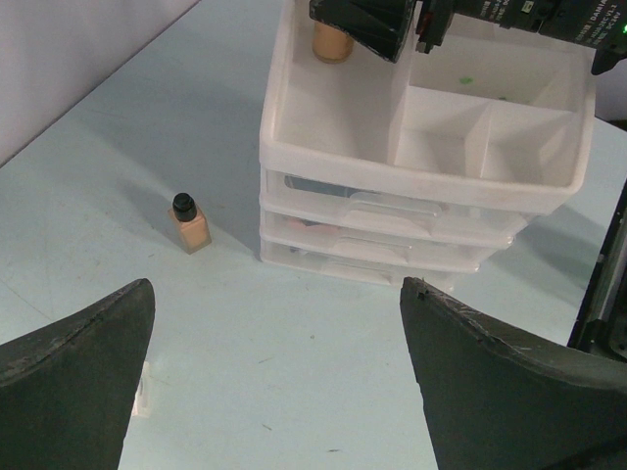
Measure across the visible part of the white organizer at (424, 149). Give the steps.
Real size: about 23.1 cm
Edge pixels: (262, 122), (586, 158)
Apparent size = sqrt((586 - 262)^2 + (158 - 122)^2) = 326 px
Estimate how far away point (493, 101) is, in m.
0.303
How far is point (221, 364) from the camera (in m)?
0.455
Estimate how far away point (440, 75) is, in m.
0.352
